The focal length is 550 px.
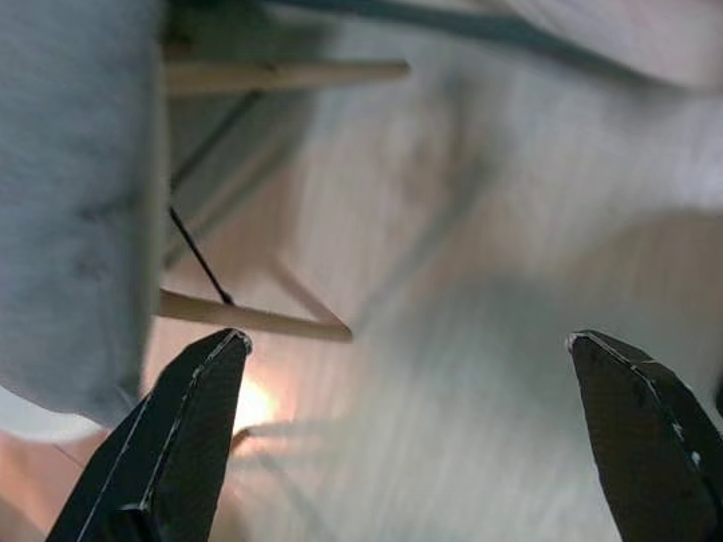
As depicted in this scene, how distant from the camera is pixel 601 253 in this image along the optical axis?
0.62 m

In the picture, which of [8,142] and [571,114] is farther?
[571,114]

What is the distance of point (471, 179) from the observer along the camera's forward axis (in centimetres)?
68.8

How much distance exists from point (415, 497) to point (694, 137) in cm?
56.5

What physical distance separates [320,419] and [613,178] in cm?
51.7

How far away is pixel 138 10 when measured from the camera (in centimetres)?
22.7

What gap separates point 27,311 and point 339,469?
612mm

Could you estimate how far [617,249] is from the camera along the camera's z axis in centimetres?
61.6

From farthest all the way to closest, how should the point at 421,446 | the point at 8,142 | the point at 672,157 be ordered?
the point at 421,446
the point at 672,157
the point at 8,142

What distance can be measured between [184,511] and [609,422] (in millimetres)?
71

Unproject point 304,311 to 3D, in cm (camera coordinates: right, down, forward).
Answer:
(-8.5, 6.1, 82.5)

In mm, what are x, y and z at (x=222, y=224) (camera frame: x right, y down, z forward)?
(-224, -76, 895)

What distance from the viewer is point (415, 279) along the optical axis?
73.0cm

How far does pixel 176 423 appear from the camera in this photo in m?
0.08

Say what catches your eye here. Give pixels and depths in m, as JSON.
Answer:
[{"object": "grey padded chair", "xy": [39, 185], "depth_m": 0.253}]

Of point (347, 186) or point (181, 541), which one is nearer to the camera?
point (181, 541)

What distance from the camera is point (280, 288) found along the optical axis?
848 mm

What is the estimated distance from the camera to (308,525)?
845mm
